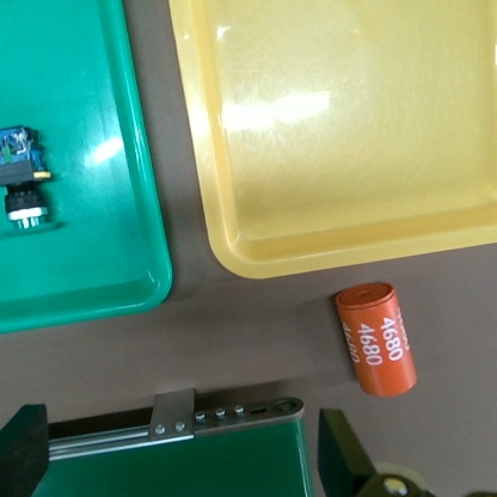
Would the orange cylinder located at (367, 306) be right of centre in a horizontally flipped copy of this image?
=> no
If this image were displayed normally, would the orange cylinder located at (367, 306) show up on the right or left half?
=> right
